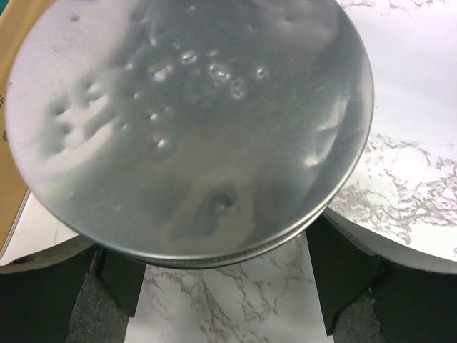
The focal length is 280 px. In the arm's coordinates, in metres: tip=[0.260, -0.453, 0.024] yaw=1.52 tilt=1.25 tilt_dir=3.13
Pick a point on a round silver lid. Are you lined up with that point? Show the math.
Round silver lid: pixel (186, 121)
Going straight down, the gripper lands at: (229, 207)
Offset right in the image ≈ 0.004 m
Offset up in the image ≈ -0.005 m (measured in the arm's xy plane; from this camera angle, the point appears above the landing spot)
Image right, in the arm's axes = (cos(yaw), sin(yaw)) = (cos(1.52), sin(1.52)) = (0.051, 0.999)
Image up, in the arm's axes = (-sin(yaw), cos(yaw)) = (-0.999, 0.051)
Move = offset right × image right + offset up × image up = 0.004 × (0.051, 0.999) + (-0.005) × (-0.999, 0.051) = (0.005, 0.004) m
Target = tip + move = (0.260, -0.453) + (0.005, 0.004) = (0.265, -0.449) m
Distance to move = √(0.005² + 0.004²) = 0.006 m
Lined up (within 0.02 m)? 0.006 < 0.02, so yes
